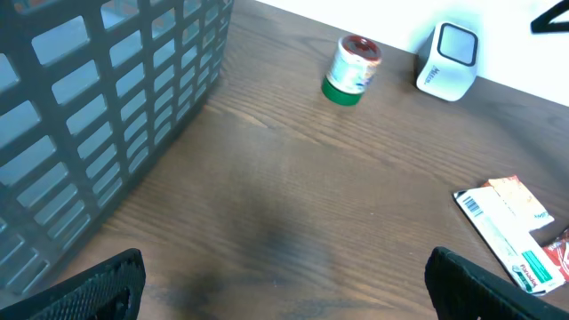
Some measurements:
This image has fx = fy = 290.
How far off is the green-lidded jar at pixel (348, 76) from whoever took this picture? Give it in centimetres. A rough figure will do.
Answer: 41 centimetres
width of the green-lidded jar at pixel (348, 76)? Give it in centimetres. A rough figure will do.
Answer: 6 centimetres
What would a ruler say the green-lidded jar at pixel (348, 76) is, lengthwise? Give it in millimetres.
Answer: 97 millimetres
